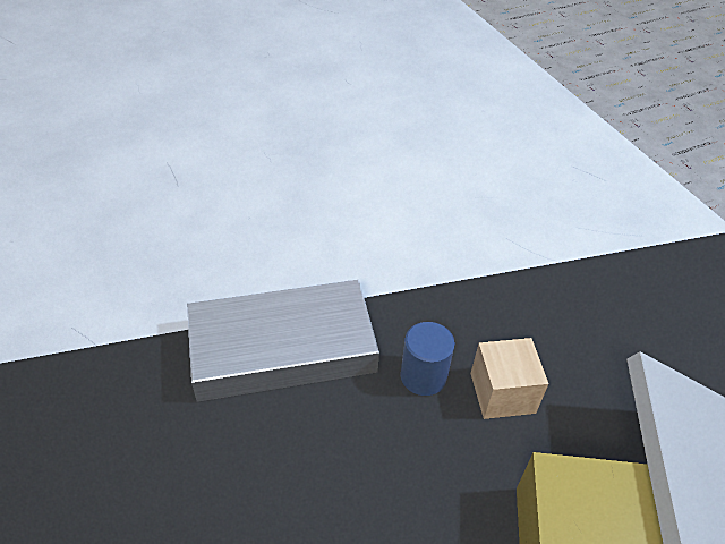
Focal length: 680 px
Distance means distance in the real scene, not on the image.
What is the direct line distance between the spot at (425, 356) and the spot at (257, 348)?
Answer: About 9 cm.
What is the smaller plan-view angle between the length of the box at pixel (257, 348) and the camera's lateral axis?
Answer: About 12°.
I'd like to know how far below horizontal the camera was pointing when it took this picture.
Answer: About 48°.
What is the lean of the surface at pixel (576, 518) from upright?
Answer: About 90°.
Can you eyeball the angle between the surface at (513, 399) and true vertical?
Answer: About 0°.
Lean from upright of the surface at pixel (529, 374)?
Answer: About 90°.
